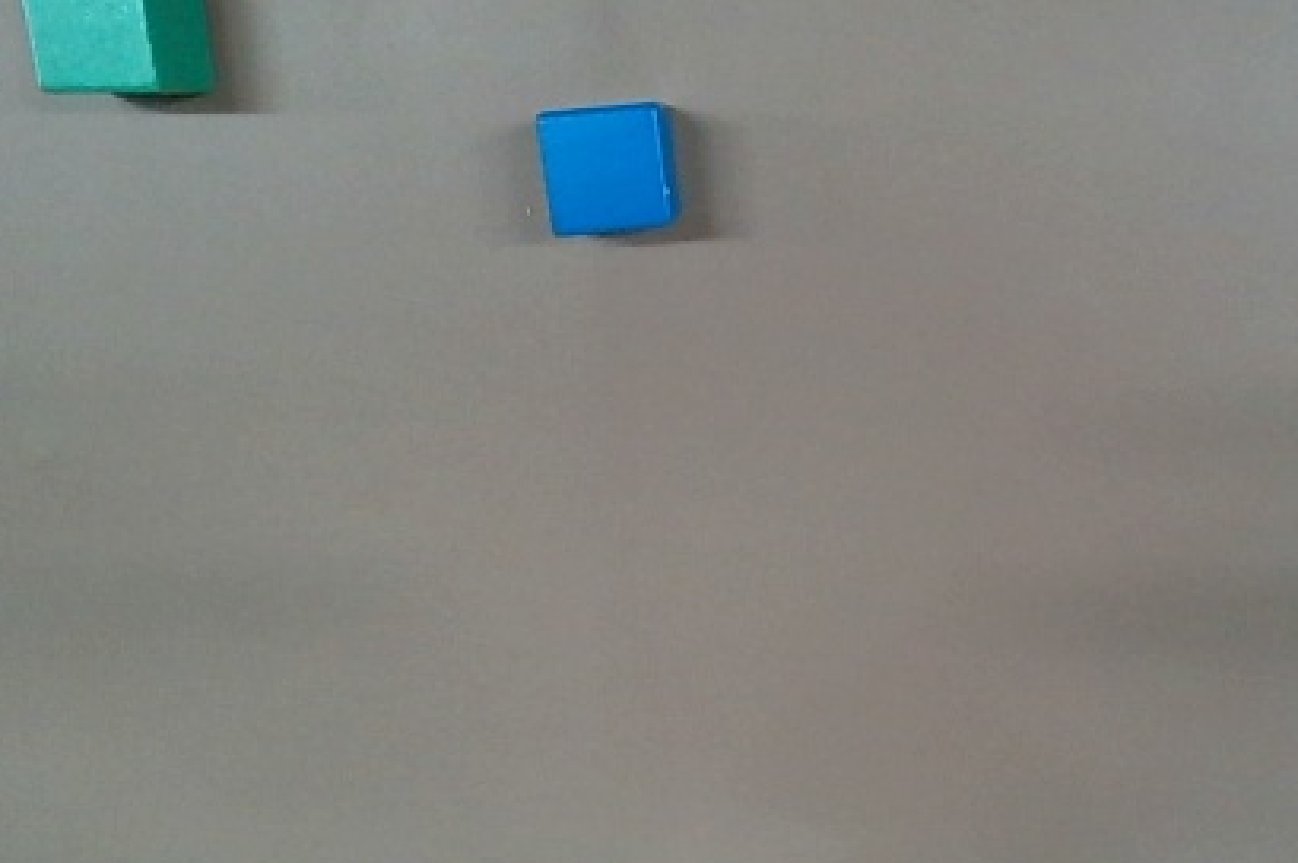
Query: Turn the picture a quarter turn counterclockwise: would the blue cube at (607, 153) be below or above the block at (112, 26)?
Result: Above.
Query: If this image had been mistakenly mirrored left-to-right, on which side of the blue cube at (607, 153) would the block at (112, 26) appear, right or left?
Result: Right.
